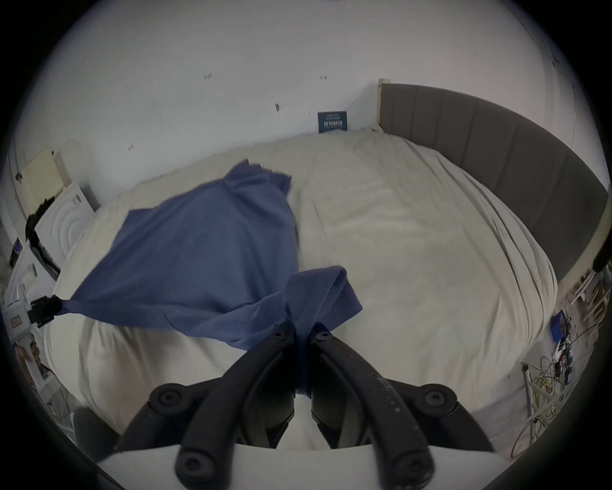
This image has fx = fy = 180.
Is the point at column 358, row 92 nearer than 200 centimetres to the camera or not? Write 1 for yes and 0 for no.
1
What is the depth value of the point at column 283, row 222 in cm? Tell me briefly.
About 32.1 centimetres.
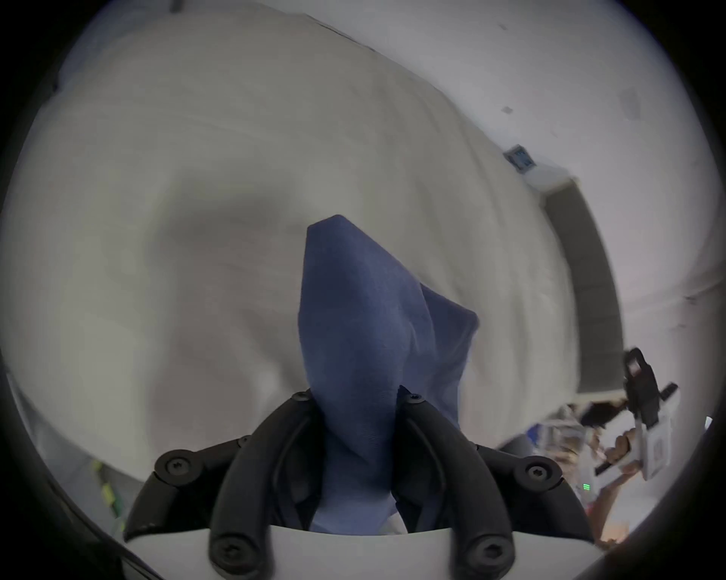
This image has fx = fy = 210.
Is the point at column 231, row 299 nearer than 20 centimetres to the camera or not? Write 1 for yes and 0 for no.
1
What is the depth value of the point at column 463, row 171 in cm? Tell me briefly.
About 36.0 centimetres.
